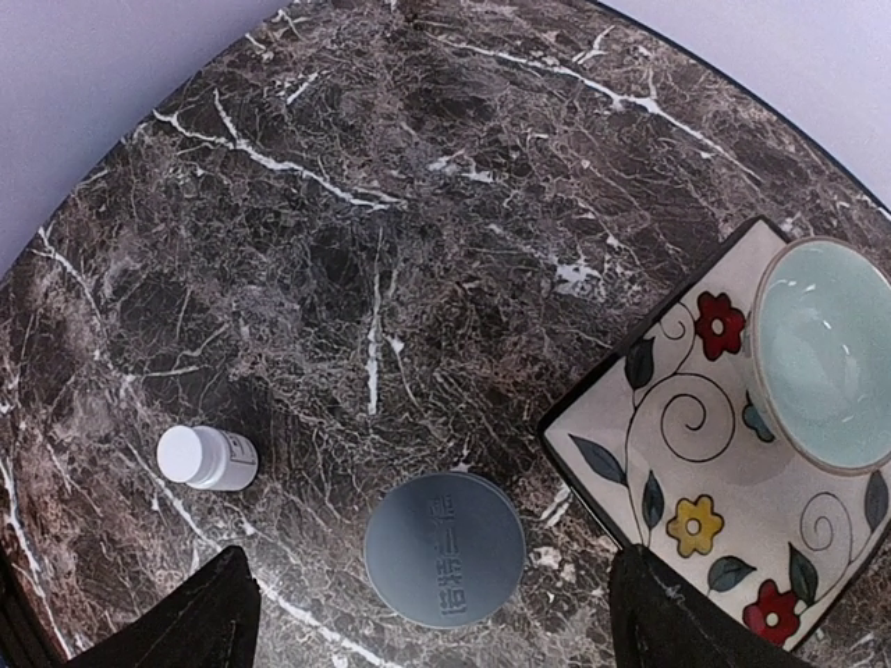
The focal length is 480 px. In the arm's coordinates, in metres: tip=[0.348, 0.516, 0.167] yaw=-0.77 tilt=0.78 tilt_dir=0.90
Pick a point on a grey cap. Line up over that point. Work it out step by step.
Grey cap: pixel (443, 536)
Going straight down, the gripper lands at: (449, 551)
Error right in the image: about -0.002 m
Error up in the image: about 0.005 m
Image right, in the arm's axes = (cos(yaw), sin(yaw)) = (cos(-0.77), sin(-0.77)) = (0.718, -0.696)
Image up, in the arm's axes = (-sin(yaw), cos(yaw)) = (0.696, 0.718)
Move = error right * image right + error up * image up = -0.002 * (0.718, -0.696) + 0.005 * (0.696, 0.718) = (0.002, 0.005) m
Target = tip + move = (0.348, 0.516) + (0.002, 0.005) = (0.350, 0.521) m
Distance to move = sqrt(0.002^2 + 0.005^2) = 0.005 m
Lined up to begin with (within 0.02 m)? 0.005 < 0.02, so yes
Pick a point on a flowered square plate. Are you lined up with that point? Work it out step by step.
Flowered square plate: pixel (660, 441)
Going straight down, the gripper lands at: (449, 551)
Error right in the image: about 0.106 m
Error up in the image: about 0.039 m
Image right, in the arm's axes = (cos(yaw), sin(yaw)) = (cos(-0.77), sin(-0.77)) = (0.718, -0.696)
Image up, in the arm's axes = (-sin(yaw), cos(yaw)) = (0.696, 0.718)
Move = error right * image right + error up * image up = 0.106 * (0.718, -0.696) + 0.039 * (0.696, 0.718) = (0.103, -0.046) m
Target = tip + move = (0.348, 0.516) + (0.103, -0.046) = (0.451, 0.470) m
Distance to move = sqrt(0.103^2 + (-0.046)^2) = 0.113 m
Lined up (within 0.02 m)? 0.113 >= 0.02, so no
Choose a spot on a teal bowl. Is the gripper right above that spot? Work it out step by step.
Teal bowl: pixel (817, 334)
Going straight down, the gripper lands at: (449, 551)
Error right in the image: about 0.201 m
Error up in the image: about 0.085 m
Image right, in the arm's axes = (cos(yaw), sin(yaw)) = (cos(-0.77), sin(-0.77)) = (0.718, -0.696)
Image up, in the arm's axes = (-sin(yaw), cos(yaw)) = (0.696, 0.718)
Move = error right * image right + error up * image up = 0.201 * (0.718, -0.696) + 0.085 * (0.696, 0.718) = (0.203, -0.079) m
Target = tip + move = (0.348, 0.516) + (0.203, -0.079) = (0.551, 0.437) m
Distance to move = sqrt(0.203^2 + (-0.079)^2) = 0.218 m
Lined up (within 0.02 m)? 0.218 >= 0.02, so no
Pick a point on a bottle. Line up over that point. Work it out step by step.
Bottle: pixel (205, 458)
Going straight down, the gripper lands at: (449, 551)
Error right in the image: about -0.120 m
Error up in the image: about 0.029 m
Image right, in the arm's axes = (cos(yaw), sin(yaw)) = (cos(-0.77), sin(-0.77)) = (0.718, -0.696)
Image up, in the arm's axes = (-sin(yaw), cos(yaw)) = (0.696, 0.718)
Move = error right * image right + error up * image up = -0.120 * (0.718, -0.696) + 0.029 * (0.696, 0.718) = (-0.066, 0.104) m
Target = tip + move = (0.348, 0.516) + (-0.066, 0.104) = (0.282, 0.620) m
Distance to move = sqrt((-0.066)^2 + 0.104^2) = 0.123 m
Lined up to begin with (within 0.02 m)? 0.123 >= 0.02, so no
